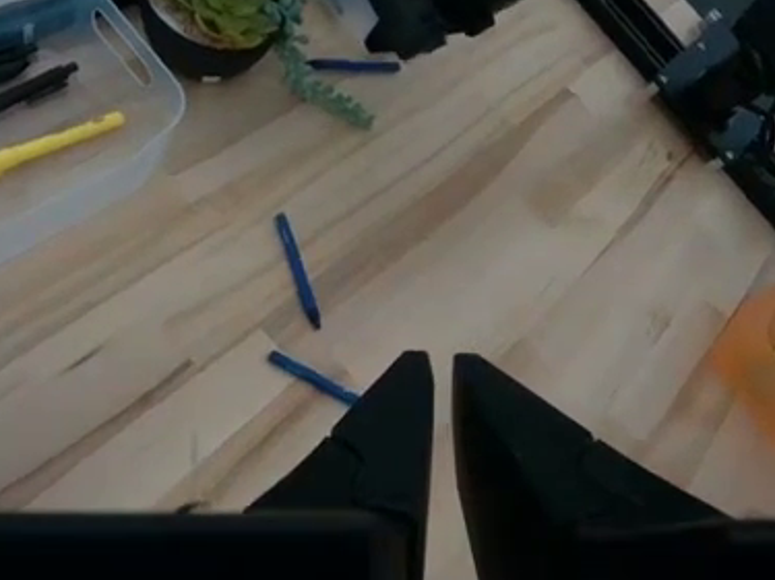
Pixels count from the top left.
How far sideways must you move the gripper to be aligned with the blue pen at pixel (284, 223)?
9 cm left.
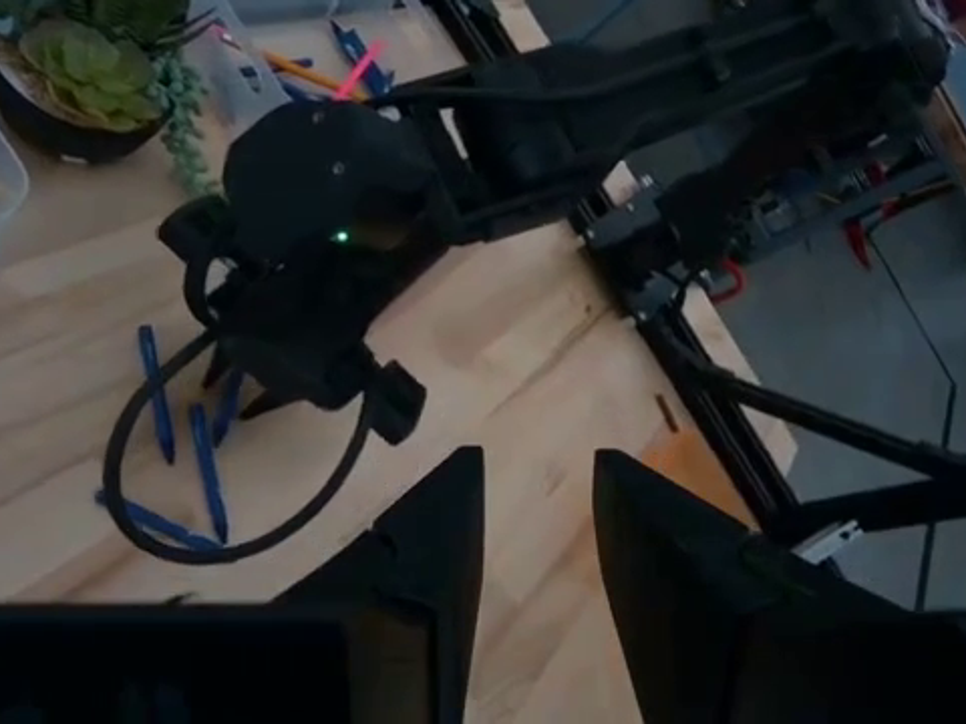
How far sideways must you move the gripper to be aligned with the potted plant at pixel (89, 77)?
23 cm left.
